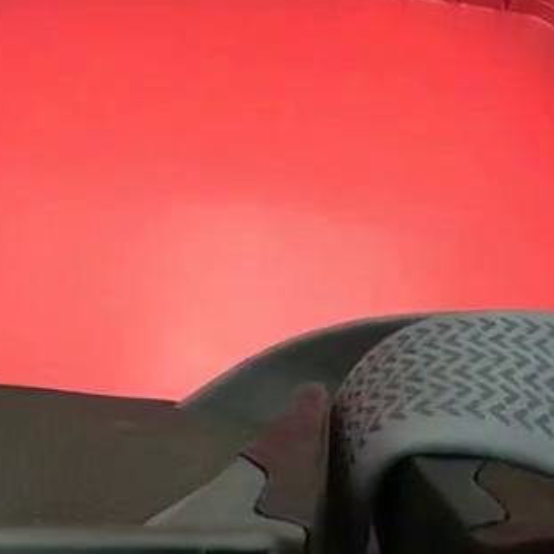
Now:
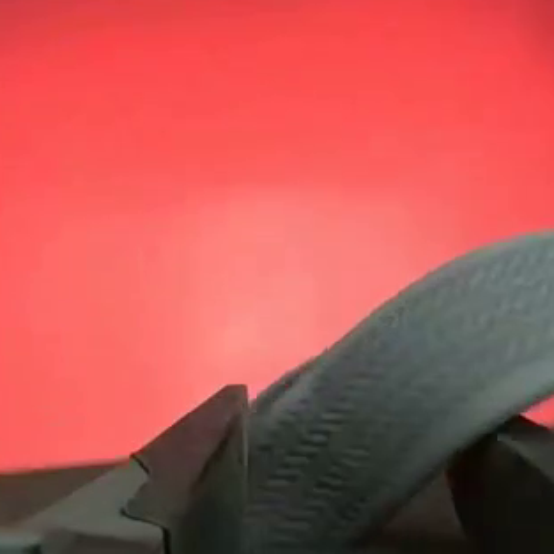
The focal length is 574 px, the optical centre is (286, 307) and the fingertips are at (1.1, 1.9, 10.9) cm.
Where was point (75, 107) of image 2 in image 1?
[52, 83]
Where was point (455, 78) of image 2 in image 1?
[460, 116]
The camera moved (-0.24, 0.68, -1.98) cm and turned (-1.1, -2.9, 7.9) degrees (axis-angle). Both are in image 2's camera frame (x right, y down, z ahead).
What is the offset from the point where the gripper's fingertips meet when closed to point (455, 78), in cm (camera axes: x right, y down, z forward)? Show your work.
Same point in image 1: (460, 116)
Lens distortion: small
Without the rotation = (460, 116) rotated by (1.1, 2.9, -7.9) degrees = (464, 76)
Parallax in x = 464 − 455 = 9 px, too small to triangulate
Depth by eye ≈ 29.4 cm
Right of the camera = (x − centre x) × depth / focal length = (455 − 286) × 29.4 / 574 = 8.7 cm
Down from the camera = (y − centre y) × depth / focal length = (78 − 307) × 29.4 / 574 = -11.7 cm
Offset = (right, down, depth) − fingertips = (8.7, -11.7, 29.4) − (1.1, 1.9, 10.9) = (7.6, -13.6, 18.5) cm
Would the fingertips close on that exact spot? no
